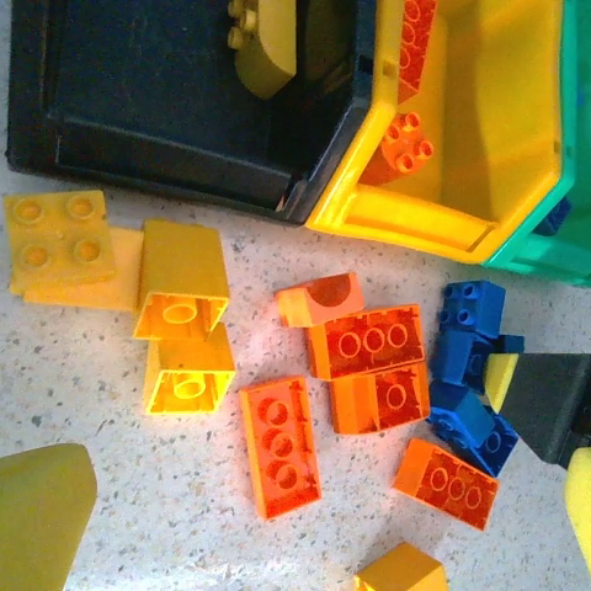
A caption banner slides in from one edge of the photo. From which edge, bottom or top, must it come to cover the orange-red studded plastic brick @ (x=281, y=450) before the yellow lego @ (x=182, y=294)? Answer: bottom
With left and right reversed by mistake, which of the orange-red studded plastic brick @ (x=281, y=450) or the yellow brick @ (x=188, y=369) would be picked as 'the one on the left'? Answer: the orange-red studded plastic brick
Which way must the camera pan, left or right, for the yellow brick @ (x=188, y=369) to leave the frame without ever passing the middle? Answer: right
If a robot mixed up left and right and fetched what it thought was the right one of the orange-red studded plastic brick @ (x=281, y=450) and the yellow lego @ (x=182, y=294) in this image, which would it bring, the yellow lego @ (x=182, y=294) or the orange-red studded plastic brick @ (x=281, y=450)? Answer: the yellow lego
